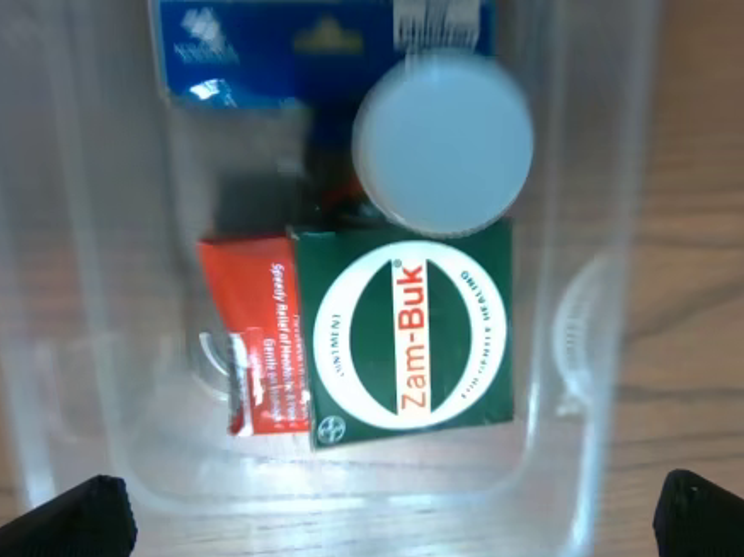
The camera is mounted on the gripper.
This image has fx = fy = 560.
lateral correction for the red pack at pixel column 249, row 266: left 40 millimetres
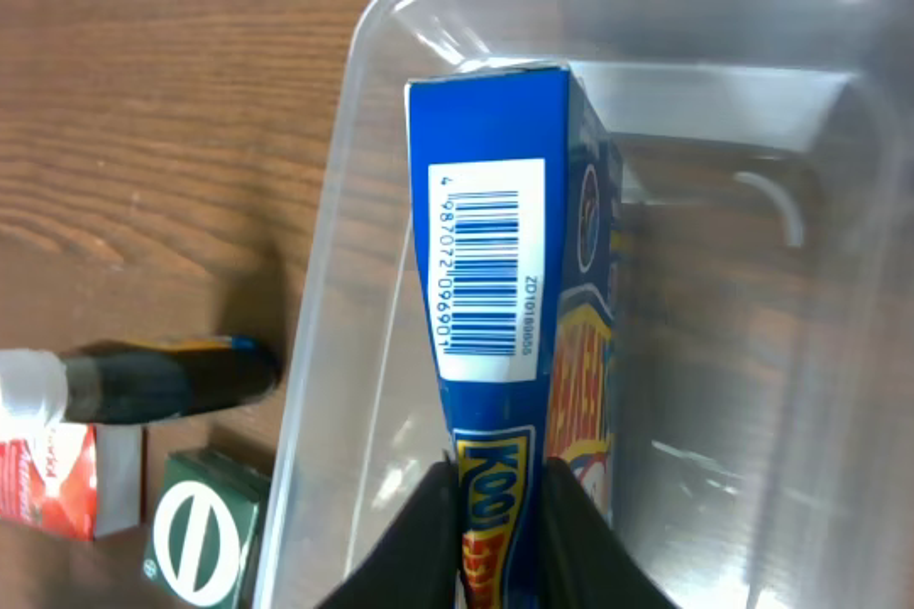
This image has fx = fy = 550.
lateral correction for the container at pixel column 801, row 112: right 102 millimetres
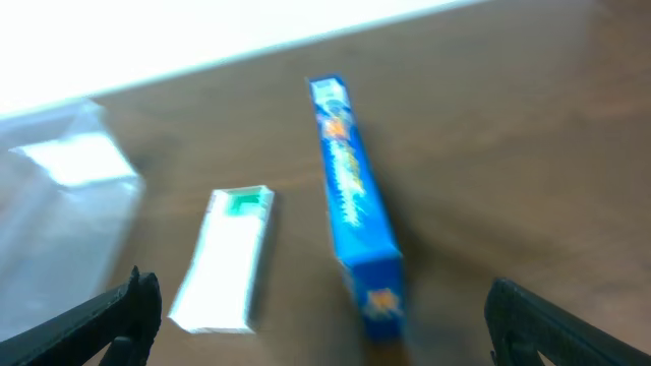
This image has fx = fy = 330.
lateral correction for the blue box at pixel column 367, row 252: right 20 millimetres
